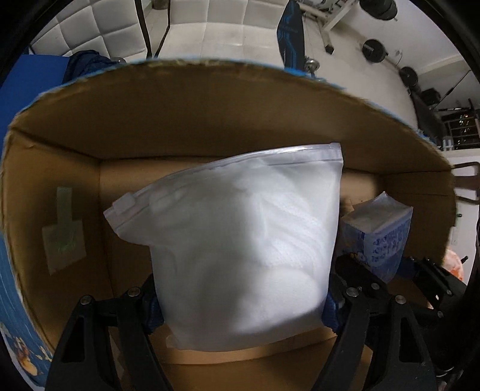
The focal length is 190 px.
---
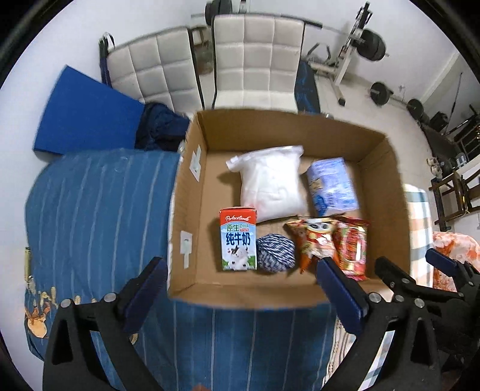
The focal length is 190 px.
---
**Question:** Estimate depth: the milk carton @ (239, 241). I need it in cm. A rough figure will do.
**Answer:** 27

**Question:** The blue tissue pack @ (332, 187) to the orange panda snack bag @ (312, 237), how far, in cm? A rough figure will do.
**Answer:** 10

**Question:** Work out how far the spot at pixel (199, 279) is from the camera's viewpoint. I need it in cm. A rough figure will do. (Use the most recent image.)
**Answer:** 29

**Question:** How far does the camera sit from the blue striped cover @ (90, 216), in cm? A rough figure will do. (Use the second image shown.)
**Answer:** 35

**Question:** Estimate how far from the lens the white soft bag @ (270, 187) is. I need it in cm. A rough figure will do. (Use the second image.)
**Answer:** 29

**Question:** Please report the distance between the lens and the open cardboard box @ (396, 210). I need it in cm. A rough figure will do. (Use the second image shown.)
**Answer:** 23

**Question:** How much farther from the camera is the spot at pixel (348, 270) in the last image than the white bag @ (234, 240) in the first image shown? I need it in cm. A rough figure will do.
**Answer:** 18

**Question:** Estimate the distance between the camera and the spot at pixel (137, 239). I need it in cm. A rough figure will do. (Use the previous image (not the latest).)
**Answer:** 8

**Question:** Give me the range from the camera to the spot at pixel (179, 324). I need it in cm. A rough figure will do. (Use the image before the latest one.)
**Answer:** 8

